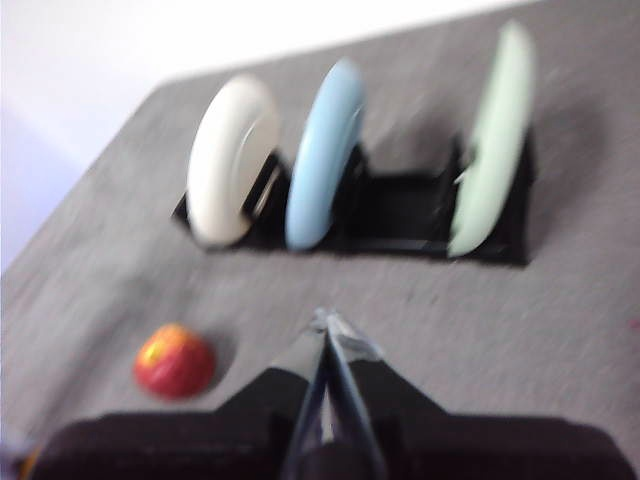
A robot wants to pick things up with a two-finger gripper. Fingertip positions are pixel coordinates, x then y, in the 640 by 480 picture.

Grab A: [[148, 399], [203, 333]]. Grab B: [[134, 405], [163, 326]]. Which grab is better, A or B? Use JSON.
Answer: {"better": "A", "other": "slips"}

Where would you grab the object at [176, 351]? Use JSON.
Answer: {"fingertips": [[148, 402], [200, 329]]}

